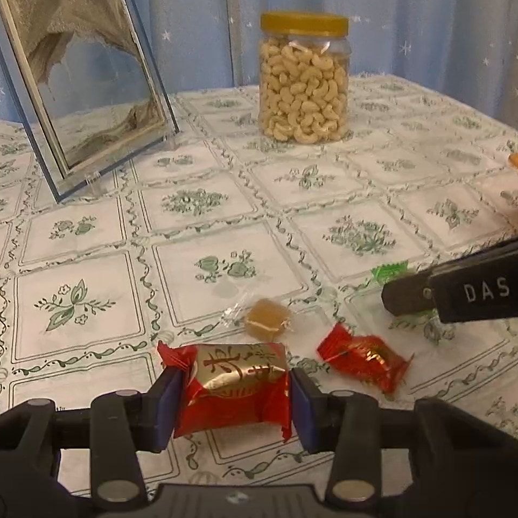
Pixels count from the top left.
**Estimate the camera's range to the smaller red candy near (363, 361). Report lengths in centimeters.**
18.2 centimeters.

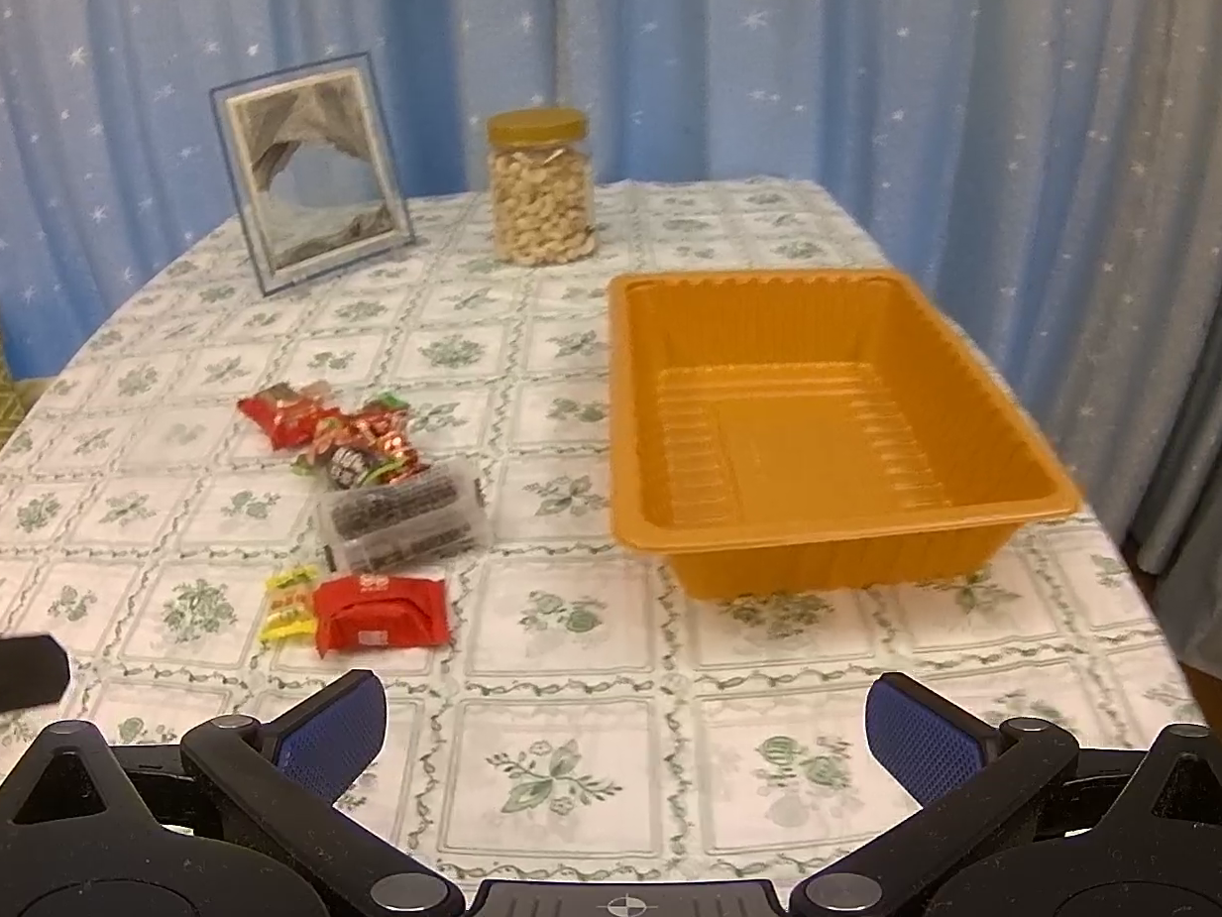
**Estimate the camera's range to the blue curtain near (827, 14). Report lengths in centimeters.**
75.5 centimeters.

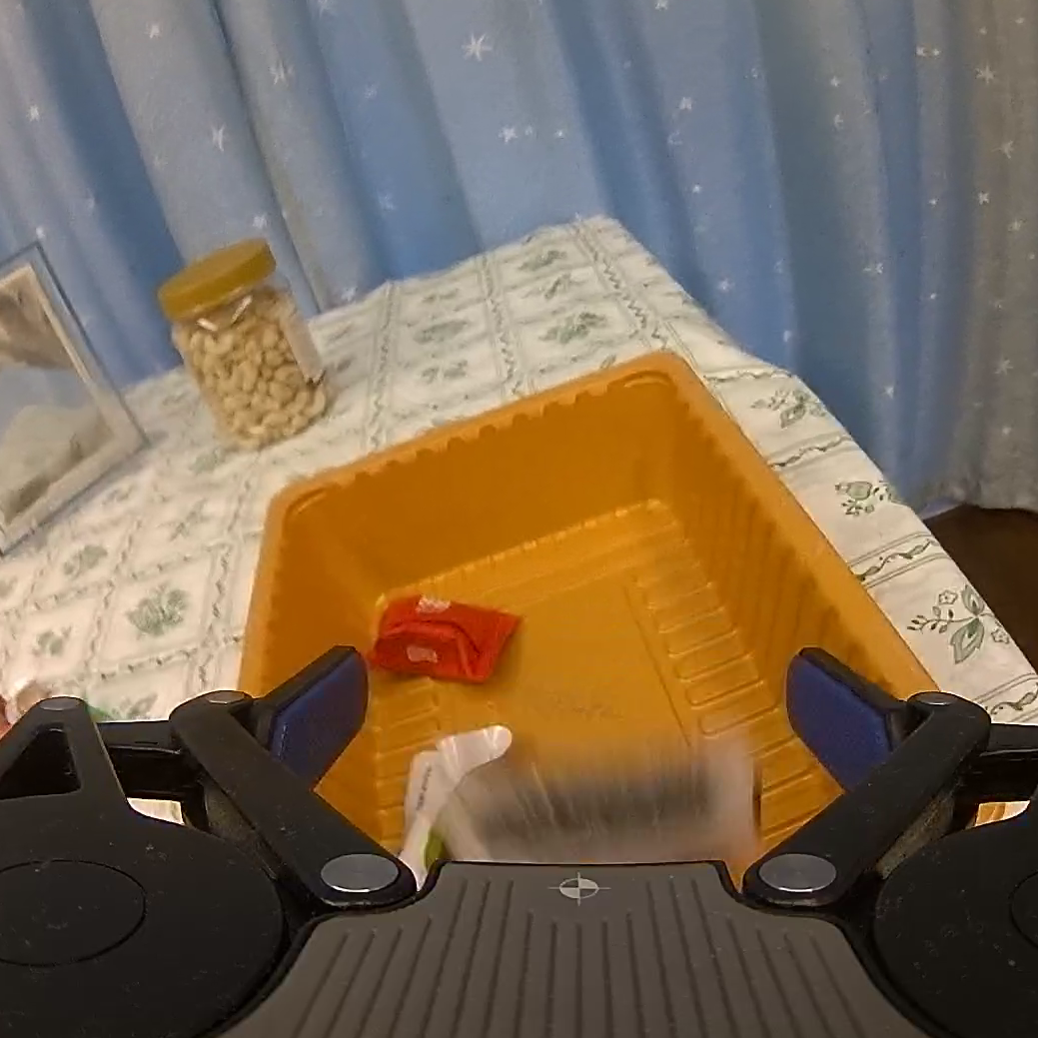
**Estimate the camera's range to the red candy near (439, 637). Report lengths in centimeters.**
30.4 centimeters.

